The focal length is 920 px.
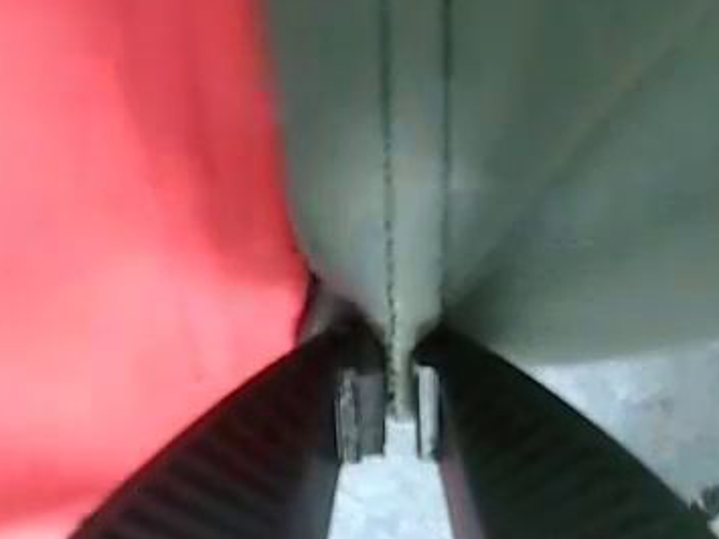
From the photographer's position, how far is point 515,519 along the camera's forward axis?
0.094m

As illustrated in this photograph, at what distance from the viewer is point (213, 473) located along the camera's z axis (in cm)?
10.4

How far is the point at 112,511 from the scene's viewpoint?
0.097 metres

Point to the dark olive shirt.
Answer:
(610,7)

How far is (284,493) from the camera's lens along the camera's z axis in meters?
0.102

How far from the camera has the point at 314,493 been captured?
10.8cm

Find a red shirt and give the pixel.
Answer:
(23, 169)

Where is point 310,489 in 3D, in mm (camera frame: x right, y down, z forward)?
(-5, 24, 106)

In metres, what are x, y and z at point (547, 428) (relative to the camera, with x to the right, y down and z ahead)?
(0.022, 0.018, 0.108)

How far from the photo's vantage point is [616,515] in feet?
0.307

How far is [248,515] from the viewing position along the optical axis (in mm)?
98

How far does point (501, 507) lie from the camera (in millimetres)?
96
